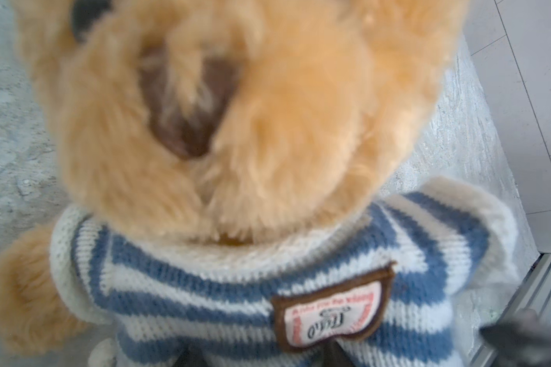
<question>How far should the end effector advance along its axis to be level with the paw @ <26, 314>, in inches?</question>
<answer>0.7 inches.</answer>
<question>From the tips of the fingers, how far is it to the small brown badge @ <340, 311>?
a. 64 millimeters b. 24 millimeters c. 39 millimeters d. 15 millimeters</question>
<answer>c</answer>
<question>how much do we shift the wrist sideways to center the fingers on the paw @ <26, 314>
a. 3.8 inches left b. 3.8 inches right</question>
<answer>a</answer>
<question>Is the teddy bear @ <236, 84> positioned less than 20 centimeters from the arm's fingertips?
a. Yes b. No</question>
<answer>a</answer>
